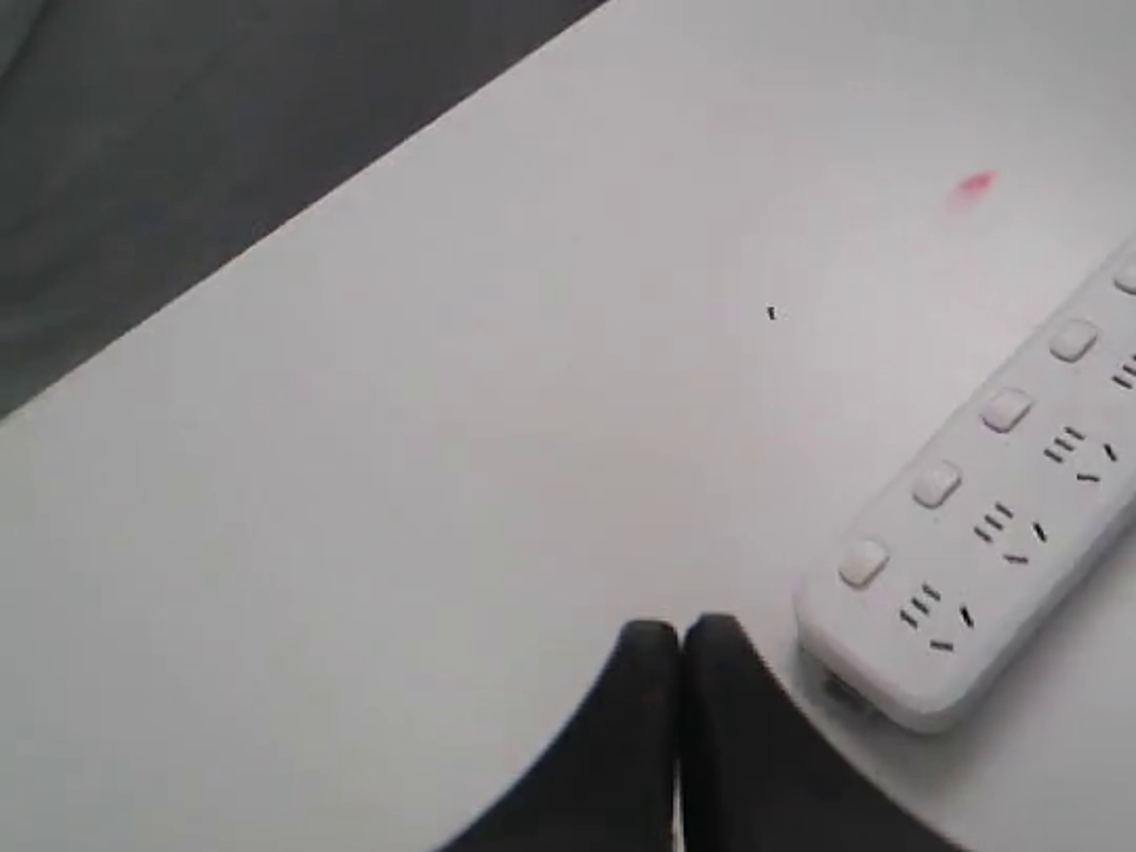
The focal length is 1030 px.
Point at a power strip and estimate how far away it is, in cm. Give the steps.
Position in the image: (1065, 451)
Endpoints: (983, 387), (1133, 516)
Span in the image = √((1133 − 983)² + (516 − 387)²) = 198 px
Actual span ≈ 7.4 cm
Depth = focal length × actual span ÷ span in the image = 1030 × 7.4 ÷ 198 = 38.5 cm
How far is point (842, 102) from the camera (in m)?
0.569
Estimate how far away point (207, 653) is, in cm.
46.2
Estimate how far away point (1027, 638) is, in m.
0.385
